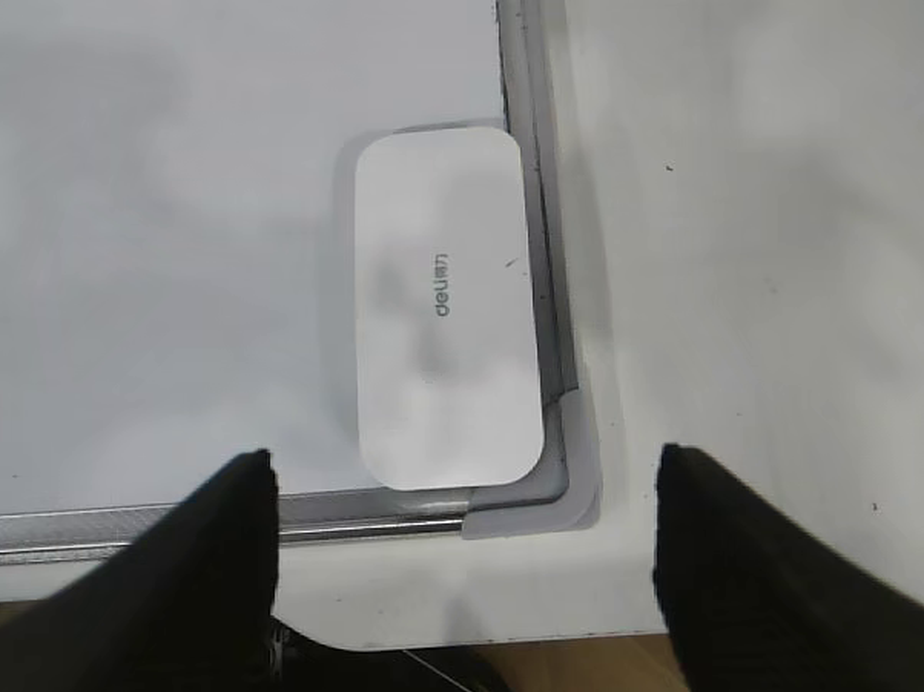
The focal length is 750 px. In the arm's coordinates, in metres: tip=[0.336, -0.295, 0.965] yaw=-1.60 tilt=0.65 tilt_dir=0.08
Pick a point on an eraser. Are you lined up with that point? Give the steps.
Eraser: pixel (447, 307)
Spot straight below the gripper: (489, 504)
Offset right in the picture ≈ -0.013 m
Offset up in the picture ≈ 0.064 m
Picture right, in the arm's axes = (cos(yaw), sin(yaw)) = (cos(-1.60), sin(-1.60)) = (-0.029, -1.000)
Picture up, in the arm's axes = (-sin(yaw), cos(yaw)) = (1.000, -0.029)
Move = offset right × picture right + offset up × picture up = -0.013 × (-0.029, -1.000) + 0.064 × (1.000, -0.029) = (0.064, 0.011) m
New position = tip + move = (0.336, -0.295) + (0.064, 0.011) = (0.400, -0.284) m
Length of the move = √(0.064² + 0.011²) = 0.065 m
Lined up (within 0.02 m)? 0.065 ≥ 0.02, so no
